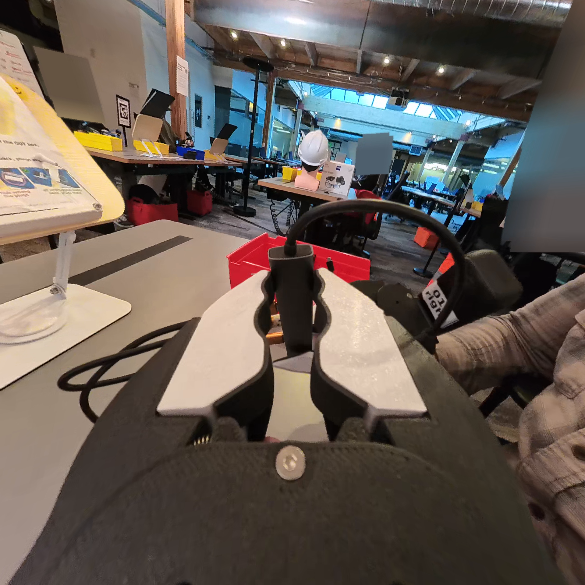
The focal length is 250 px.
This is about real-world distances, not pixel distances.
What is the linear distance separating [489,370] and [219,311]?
44.3cm

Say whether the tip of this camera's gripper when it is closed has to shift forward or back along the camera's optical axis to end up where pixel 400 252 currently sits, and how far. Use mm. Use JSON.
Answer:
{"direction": "forward", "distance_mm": 3551}

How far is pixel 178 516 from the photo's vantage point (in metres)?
0.04

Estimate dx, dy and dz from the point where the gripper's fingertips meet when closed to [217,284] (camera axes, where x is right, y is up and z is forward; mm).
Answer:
(-178, 9, 436)

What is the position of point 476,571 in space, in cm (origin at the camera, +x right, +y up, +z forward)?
(2.8, -4.2, 3.7)

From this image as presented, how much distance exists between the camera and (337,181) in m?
1.98

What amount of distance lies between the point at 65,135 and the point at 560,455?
76.1 centimetres

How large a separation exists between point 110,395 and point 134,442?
1.060ft

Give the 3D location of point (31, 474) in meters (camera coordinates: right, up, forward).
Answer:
(-0.240, -0.167, 0.226)

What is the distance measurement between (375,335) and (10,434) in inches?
14.87

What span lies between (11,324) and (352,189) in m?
2.81

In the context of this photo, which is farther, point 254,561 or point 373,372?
point 373,372

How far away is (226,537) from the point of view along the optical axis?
4.0 cm

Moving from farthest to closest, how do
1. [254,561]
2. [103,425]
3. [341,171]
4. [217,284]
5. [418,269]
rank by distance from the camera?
[418,269]
[341,171]
[217,284]
[103,425]
[254,561]

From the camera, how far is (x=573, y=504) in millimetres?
215

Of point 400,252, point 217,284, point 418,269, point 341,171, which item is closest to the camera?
point 217,284

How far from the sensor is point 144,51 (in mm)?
4738

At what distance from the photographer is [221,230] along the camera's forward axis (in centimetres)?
311.3

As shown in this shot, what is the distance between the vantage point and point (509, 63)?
10.351ft

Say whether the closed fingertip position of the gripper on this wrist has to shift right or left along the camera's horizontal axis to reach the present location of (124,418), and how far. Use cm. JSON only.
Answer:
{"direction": "left", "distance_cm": 4.2}

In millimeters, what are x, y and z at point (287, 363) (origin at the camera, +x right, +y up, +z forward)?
(-4, -54, 186)

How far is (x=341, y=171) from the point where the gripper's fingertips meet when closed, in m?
2.07

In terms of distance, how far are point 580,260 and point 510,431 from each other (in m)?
1.08

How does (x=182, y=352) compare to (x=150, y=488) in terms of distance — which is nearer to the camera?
(x=150, y=488)

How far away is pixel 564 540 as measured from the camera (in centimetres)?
21.4

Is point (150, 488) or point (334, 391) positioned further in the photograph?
point (334, 391)

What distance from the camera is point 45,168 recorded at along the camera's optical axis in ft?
1.12
